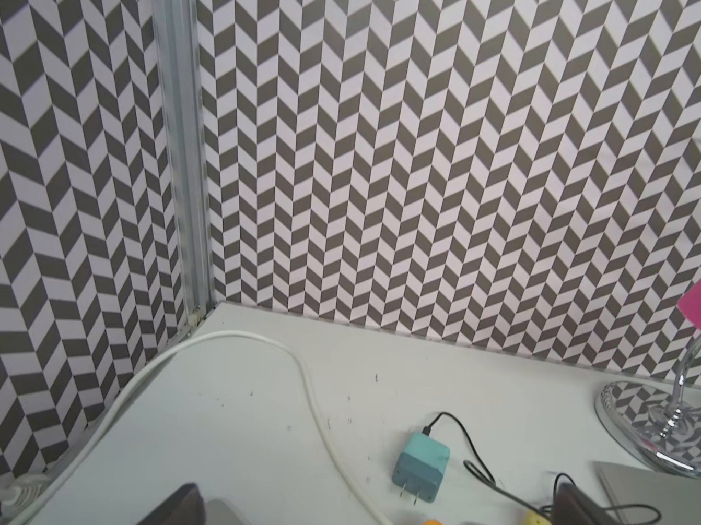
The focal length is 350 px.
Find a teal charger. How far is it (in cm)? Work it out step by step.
Position in the image: (422, 462)
Edge pixels: (399, 457), (443, 474)
Apparent size = sqrt((443 - 399)^2 + (474 - 457)^2) = 47 px
Real size: about 3.9 cm
Distance from the camera = focal length * real size / apparent size = 350 * 3.9 / 47 = 29.0 cm
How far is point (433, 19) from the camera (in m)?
0.380
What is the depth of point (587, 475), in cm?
36.1
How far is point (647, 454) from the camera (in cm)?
38.3
